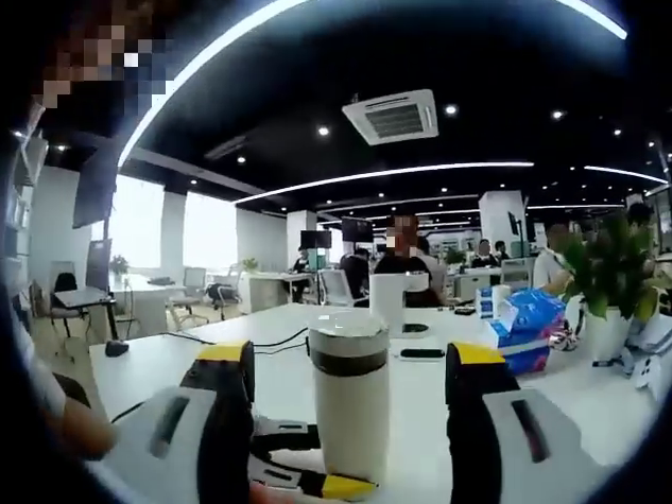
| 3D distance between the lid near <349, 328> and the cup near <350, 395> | 5 centimetres. |
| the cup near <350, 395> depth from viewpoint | 13 centimetres. |
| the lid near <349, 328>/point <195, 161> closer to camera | The lid near <349, 328>. |
